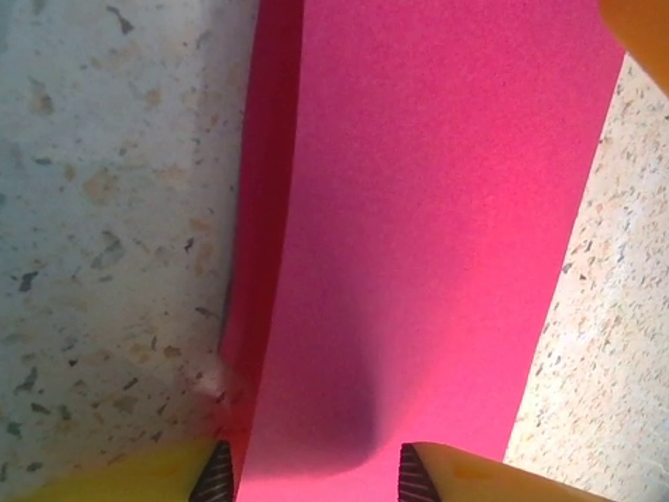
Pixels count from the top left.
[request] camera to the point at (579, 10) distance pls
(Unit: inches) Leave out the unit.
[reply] 4
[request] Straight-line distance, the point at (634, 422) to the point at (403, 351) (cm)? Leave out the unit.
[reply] 19
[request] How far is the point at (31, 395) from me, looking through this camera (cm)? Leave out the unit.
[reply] 7
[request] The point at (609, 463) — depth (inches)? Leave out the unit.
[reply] 10
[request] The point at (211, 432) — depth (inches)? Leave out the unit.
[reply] 4
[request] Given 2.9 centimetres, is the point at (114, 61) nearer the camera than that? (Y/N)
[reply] N
